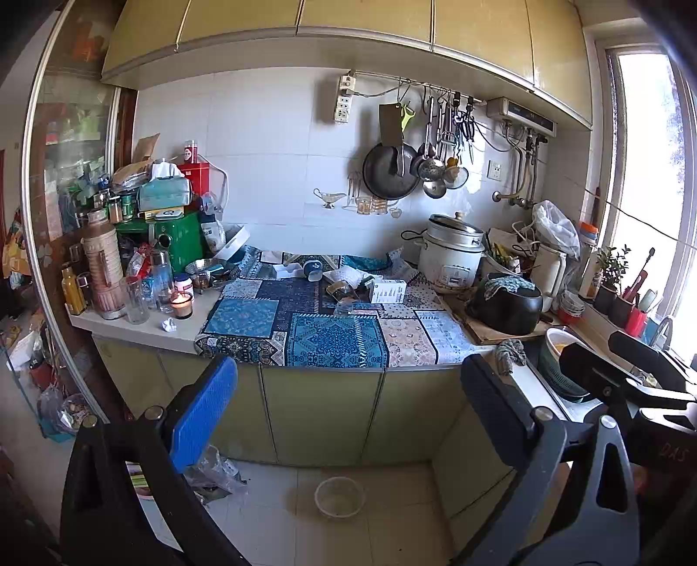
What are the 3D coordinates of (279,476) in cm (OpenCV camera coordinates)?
(-30.1, 84.2, 90.2)

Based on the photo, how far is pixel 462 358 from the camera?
671 mm

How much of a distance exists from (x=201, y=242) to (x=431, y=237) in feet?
2.86

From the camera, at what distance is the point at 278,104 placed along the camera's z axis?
0.85 meters

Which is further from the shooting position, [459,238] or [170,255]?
[459,238]

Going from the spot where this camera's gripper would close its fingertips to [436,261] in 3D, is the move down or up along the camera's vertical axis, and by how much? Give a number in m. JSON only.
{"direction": "up", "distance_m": 0.105}

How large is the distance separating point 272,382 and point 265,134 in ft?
2.92

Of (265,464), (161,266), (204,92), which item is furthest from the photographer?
(265,464)

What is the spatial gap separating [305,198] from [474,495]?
49.43 inches

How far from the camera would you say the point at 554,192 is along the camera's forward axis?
94.5cm

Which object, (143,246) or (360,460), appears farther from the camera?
(360,460)

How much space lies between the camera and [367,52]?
617 mm

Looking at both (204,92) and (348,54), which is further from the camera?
(204,92)

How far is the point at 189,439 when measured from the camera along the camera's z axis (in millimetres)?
68

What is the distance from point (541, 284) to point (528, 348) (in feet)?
1.10

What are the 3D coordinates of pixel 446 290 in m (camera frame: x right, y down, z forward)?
(0.363, 0.034, 0.956)

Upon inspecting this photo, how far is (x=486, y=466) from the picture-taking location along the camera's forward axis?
0.58 m

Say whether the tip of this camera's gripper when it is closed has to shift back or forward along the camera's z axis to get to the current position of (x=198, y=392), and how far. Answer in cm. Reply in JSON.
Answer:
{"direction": "back", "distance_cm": 4.8}

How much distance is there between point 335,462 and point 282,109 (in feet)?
4.68

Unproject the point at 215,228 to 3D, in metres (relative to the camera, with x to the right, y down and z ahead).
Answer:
(-0.483, -0.191, 0.875)

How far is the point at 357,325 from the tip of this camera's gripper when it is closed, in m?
0.63

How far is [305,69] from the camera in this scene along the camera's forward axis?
2.611 ft

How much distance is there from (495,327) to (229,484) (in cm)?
113.6

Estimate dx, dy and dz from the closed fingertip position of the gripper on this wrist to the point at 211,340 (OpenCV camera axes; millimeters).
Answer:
(-351, 117, 482)

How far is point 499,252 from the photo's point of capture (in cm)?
97.0

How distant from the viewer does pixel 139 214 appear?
0.73m

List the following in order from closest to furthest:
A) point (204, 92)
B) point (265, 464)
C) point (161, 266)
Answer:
point (161, 266)
point (204, 92)
point (265, 464)
